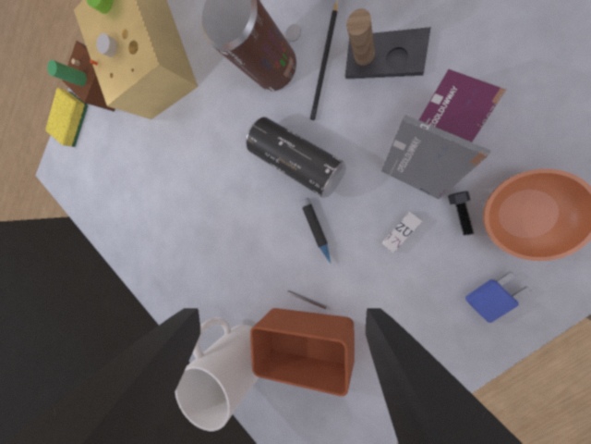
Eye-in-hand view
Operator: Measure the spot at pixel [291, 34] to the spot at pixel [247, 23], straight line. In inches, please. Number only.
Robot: 5.2
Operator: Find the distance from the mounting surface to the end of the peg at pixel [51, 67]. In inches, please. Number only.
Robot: 1.6
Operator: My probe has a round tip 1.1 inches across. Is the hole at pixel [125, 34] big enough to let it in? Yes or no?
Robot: no
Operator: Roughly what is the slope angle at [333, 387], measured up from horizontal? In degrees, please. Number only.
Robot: 89
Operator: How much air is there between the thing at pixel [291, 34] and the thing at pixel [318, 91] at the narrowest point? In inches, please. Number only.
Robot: 1.6
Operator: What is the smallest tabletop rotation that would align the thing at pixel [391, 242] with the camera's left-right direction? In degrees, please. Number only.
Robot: 53
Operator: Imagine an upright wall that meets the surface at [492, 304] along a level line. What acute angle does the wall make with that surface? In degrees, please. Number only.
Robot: 90
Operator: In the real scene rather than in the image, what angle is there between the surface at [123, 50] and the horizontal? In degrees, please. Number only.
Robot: 0
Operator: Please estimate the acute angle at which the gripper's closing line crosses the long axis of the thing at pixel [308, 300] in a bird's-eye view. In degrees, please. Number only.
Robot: 15
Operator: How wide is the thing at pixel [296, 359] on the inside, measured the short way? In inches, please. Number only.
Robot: 2.7
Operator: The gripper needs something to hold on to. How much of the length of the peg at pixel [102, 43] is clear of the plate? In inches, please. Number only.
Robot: 0.4
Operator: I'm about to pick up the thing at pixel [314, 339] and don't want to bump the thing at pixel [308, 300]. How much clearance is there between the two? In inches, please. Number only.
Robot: 0.3
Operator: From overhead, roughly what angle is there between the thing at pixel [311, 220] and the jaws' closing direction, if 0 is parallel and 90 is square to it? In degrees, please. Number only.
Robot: 66
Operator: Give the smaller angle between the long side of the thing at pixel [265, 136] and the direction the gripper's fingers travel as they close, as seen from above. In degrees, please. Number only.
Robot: 31
